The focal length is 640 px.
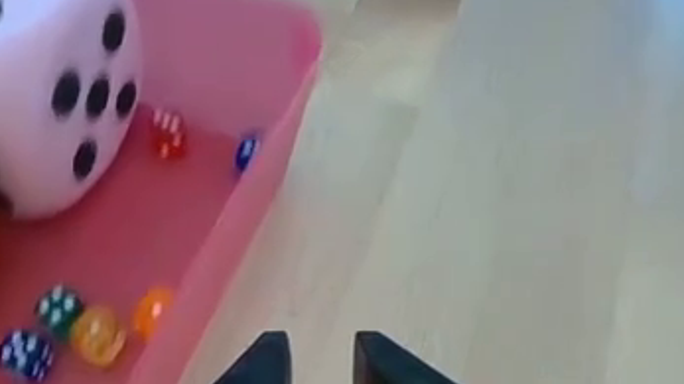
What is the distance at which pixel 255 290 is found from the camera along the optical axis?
0.238 metres

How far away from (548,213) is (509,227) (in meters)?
0.020

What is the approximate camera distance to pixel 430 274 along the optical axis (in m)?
0.254

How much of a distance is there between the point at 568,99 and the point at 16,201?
0.836 ft

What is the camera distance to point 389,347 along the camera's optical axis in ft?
0.330

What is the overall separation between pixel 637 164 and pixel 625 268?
0.060m

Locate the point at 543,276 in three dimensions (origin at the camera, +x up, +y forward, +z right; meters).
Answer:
(-0.034, 0.261, 0.078)

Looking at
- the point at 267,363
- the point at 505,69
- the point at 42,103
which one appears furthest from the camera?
the point at 505,69

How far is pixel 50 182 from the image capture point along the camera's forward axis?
0.655 ft

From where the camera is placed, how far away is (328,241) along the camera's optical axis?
257 millimetres

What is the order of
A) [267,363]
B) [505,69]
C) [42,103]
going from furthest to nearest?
1. [505,69]
2. [42,103]
3. [267,363]

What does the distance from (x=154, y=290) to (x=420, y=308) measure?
0.327ft

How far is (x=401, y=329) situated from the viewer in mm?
237

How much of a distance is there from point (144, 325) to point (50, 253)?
0.054 meters

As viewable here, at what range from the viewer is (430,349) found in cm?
23.4

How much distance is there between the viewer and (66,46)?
7.67 inches

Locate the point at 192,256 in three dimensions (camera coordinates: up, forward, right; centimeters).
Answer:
(-2.5, 24.1, -5.8)

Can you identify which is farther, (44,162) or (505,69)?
(505,69)

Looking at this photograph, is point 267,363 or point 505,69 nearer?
point 267,363

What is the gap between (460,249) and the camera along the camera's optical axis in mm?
264

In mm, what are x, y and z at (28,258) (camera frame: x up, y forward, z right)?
(-25, 229, -120)

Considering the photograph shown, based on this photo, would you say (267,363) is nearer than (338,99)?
Yes

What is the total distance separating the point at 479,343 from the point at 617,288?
64mm
